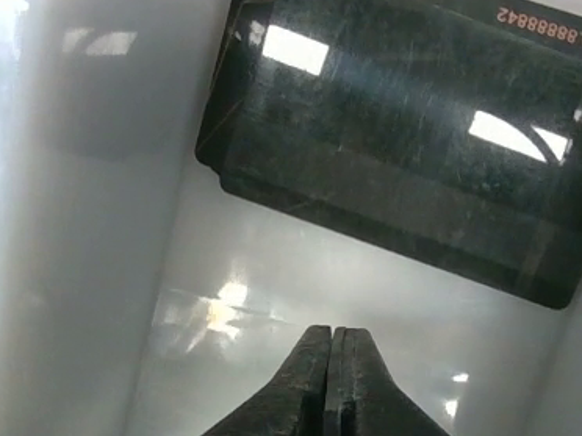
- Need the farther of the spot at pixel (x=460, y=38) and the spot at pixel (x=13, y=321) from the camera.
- the spot at pixel (x=460, y=38)
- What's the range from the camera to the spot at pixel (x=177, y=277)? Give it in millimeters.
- approximately 171 mm
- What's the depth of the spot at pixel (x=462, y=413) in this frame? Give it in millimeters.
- approximately 165 mm
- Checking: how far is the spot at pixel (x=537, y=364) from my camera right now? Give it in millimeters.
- approximately 160 mm
